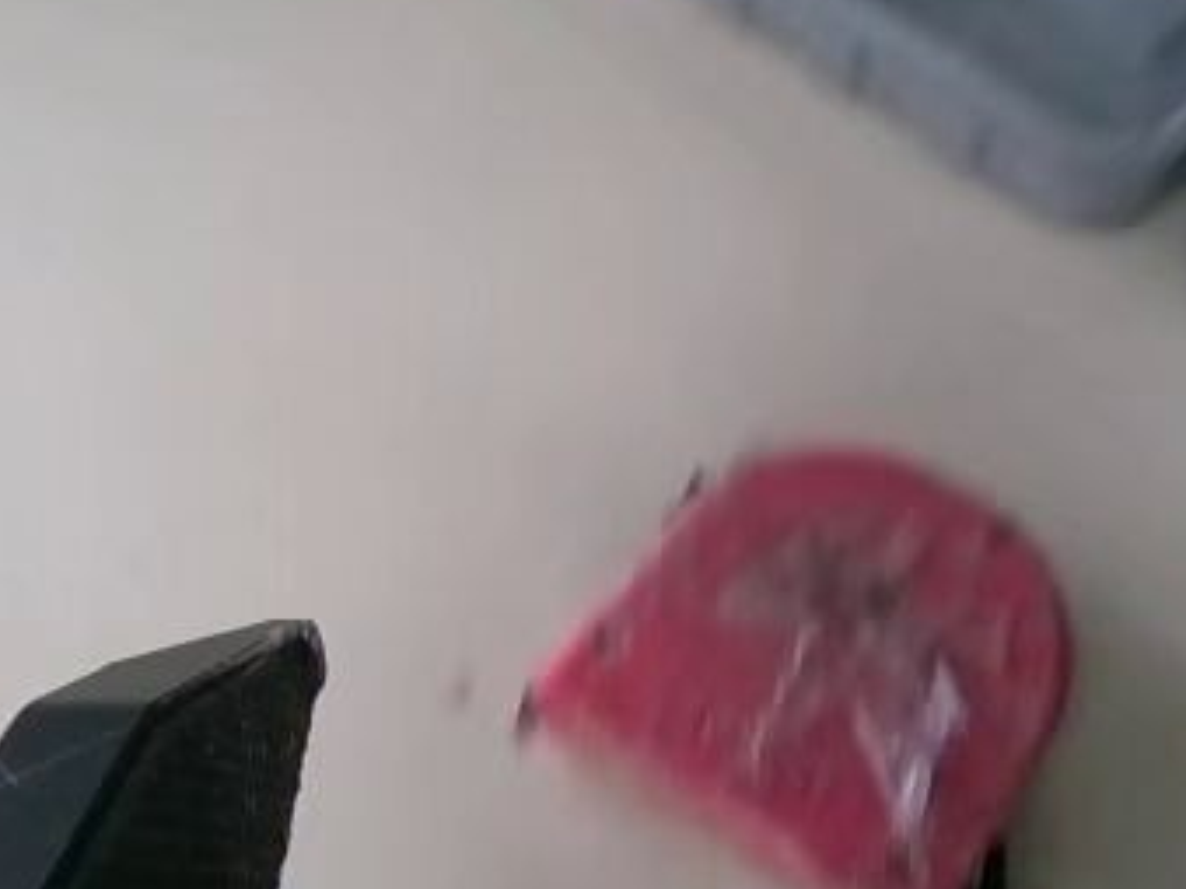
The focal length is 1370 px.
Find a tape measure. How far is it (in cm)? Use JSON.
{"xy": [820, 663], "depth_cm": 17.1}
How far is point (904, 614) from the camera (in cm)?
17.4
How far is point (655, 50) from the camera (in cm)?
23.7
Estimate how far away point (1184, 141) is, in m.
0.208
